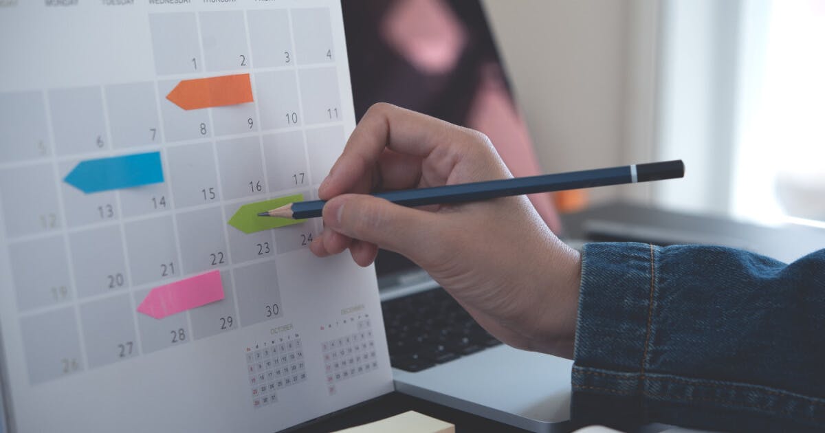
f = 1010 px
- length (the blue arrow sticky note near (116, 172)) (mm): 41
- the blue arrow sticky note near (116, 172) physical width (mm): 14
- line length the pencil near (502, 189) to the pink arrow sticky note near (183, 295) (mm): 146
- the pencil near (502, 189) width estimate (mm): 7
- the pencil near (502, 189) length (mm): 189
- object width the orange arrow sticky note near (212, 91) (mm): 13
- the pink arrow sticky note near (183, 295) - width (mm): 13
- the blue arrow sticky note near (116, 172) / the orange arrow sticky note near (212, 91) distance (mm): 56
